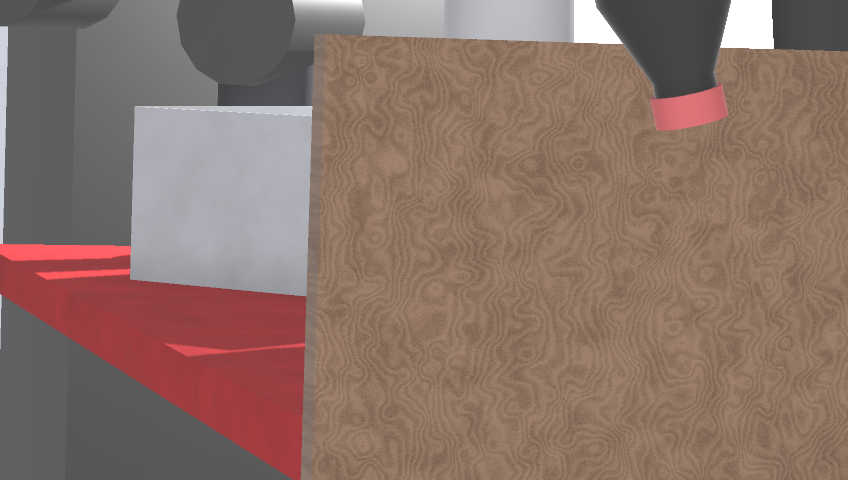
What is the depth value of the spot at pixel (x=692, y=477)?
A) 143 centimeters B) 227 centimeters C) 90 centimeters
A)
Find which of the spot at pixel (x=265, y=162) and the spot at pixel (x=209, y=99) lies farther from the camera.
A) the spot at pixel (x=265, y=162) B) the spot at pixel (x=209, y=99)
B)
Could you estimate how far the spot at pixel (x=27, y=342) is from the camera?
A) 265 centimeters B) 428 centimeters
B)
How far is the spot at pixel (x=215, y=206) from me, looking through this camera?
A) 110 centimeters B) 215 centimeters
B)
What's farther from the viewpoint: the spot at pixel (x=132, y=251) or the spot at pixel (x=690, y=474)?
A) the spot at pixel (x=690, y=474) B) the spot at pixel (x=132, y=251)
B)
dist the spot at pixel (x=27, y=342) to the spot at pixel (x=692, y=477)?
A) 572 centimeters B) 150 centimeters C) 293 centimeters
C)
